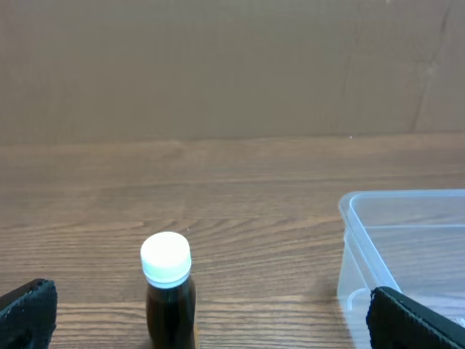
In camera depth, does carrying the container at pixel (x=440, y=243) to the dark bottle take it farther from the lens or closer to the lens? closer
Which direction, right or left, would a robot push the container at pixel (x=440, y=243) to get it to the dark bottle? left
